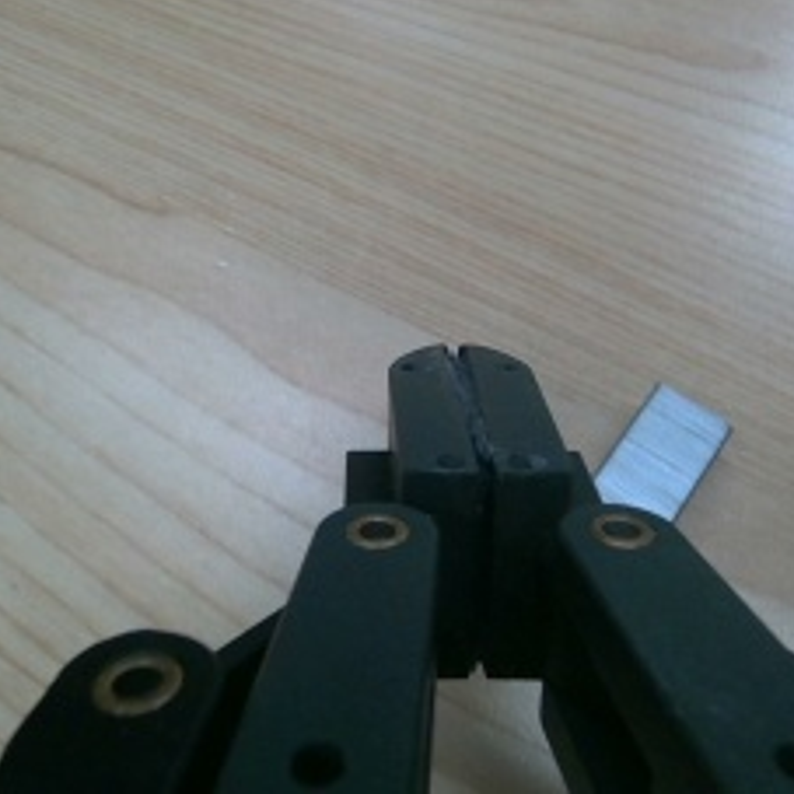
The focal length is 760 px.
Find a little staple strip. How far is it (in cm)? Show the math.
Pixel: (666, 456)
Opposite edges: (626, 435), (696, 480)
Span in pixels = √((696 − 626)² + (480 − 435)²) = 83 px
Physical span ≈ 1.2 cm
Depth = focal length × physical span ÷ span in pixels = 760 × 1.2 ÷ 83 = 11.0 cm
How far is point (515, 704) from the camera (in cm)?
10.1
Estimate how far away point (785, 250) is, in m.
0.137
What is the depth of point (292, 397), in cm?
12.6
